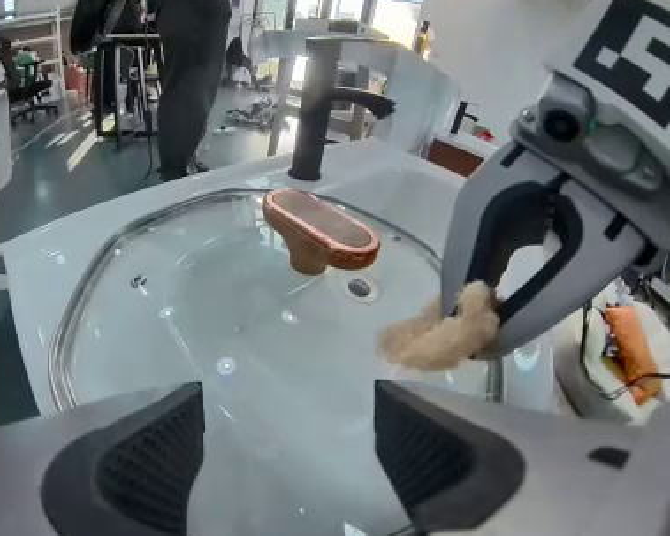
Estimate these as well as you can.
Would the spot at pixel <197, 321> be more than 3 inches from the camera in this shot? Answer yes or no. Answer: Yes
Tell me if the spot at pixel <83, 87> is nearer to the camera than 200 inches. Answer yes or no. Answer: Yes
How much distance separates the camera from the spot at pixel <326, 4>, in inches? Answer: 119.6 inches
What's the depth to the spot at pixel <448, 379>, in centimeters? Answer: 17.7 centimeters
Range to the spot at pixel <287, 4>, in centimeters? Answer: 323.9 centimeters
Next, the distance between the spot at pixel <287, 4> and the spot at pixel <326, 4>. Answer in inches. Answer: 31.5 inches
